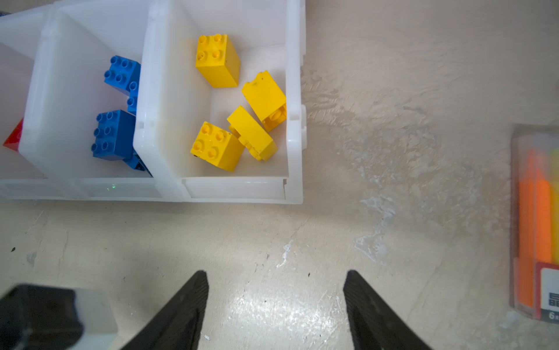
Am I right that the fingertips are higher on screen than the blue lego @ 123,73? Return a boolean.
false
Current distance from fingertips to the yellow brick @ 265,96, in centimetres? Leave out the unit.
15.0
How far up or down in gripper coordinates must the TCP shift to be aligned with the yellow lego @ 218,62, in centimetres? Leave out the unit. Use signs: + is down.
-9.0
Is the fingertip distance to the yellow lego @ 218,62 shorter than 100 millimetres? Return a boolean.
false
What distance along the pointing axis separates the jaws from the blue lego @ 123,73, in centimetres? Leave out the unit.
17.6
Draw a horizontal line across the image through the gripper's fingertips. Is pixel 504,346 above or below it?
below
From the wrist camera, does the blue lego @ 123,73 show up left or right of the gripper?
left
